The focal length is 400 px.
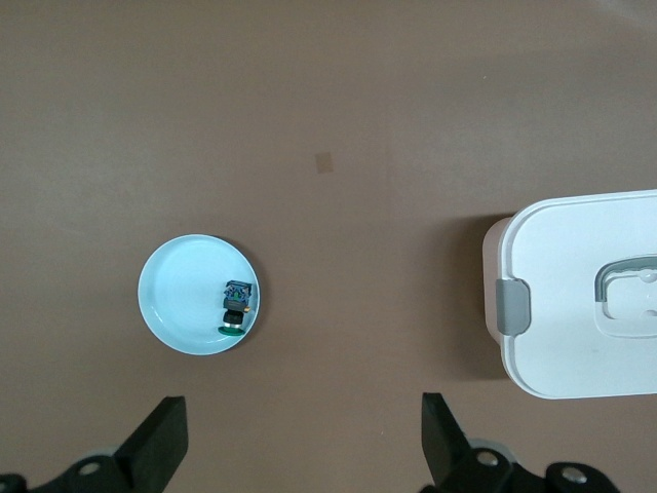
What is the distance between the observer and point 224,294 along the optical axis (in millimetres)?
612

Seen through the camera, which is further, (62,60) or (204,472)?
(204,472)

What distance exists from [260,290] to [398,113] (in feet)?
1.11

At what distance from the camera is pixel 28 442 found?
2.104ft

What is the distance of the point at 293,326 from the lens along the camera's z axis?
61.8 centimetres

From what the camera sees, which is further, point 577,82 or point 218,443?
point 218,443

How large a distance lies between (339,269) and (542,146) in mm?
354

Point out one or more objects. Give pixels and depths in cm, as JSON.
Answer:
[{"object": "green-capped switch", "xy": [237, 302], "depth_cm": 58.5}, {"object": "pale blue plate", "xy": [180, 298], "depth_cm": 61.3}, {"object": "white box", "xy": [575, 308], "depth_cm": 45.4}]

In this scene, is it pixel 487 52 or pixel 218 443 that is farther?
pixel 218 443

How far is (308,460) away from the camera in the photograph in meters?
0.64

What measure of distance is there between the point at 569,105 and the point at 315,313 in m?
0.49

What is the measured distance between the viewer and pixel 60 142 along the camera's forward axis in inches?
23.49

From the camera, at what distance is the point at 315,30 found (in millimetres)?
576

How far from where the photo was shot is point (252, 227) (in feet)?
1.98

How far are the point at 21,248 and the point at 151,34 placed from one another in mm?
383

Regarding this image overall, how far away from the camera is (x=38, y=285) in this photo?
2.025 ft

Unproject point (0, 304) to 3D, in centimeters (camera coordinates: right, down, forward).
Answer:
(-52.1, 8.4, 62.1)

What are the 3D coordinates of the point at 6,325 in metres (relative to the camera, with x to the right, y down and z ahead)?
(-0.514, 0.117, 0.624)
